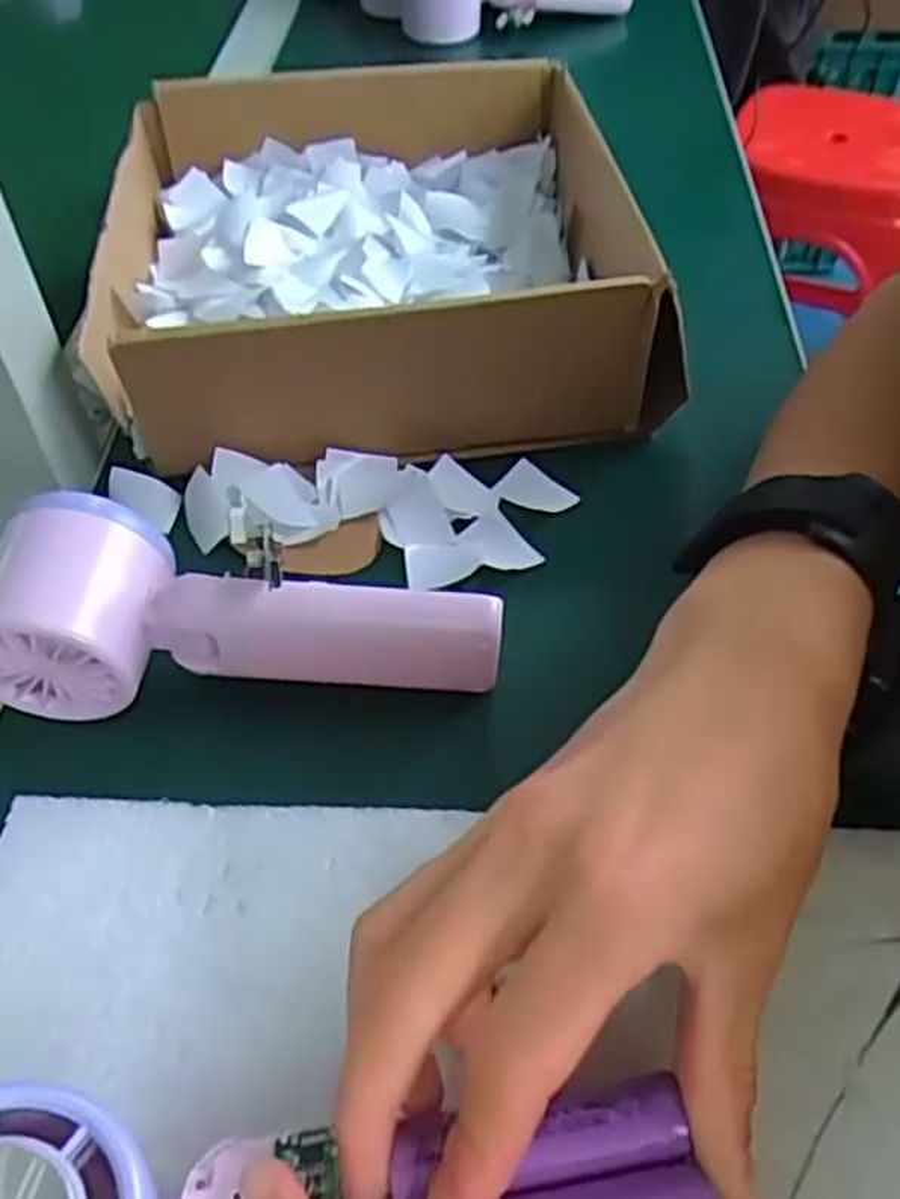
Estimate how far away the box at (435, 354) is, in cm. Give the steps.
Edges: (81, 324), (676, 286)
True size ≈ 26.9 cm
Apparent size = √((676 − 81)² + (324 − 286)²) = 596 px
Focal length ≈ 960 px
Distance = focal length × true size / apparent size = 960 × 26.9 / 596 = 43.3 cm
